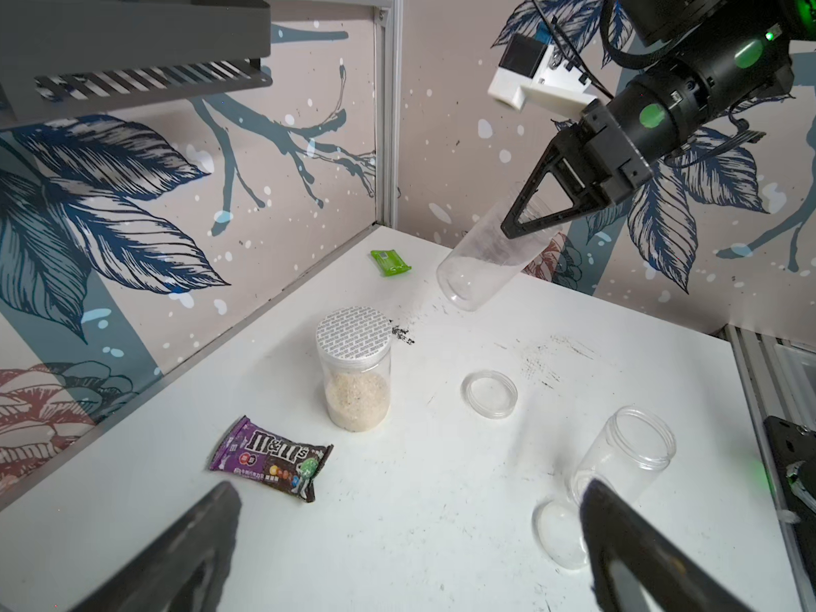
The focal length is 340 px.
Operator: Looking at the picture, what's the actual width of the slim jar at 354,330? A rough figure will do.
Robot: Somewhere near 73 mm.
Operator: How long is the slim jar at 354,330 please? A rough figure will do.
Robot: I'd put the slim jar at 354,330 at 141 mm.
Operator: Between the green packet and the slim jar at 354,330, what's closest to the camera?
Robot: Closer: the slim jar
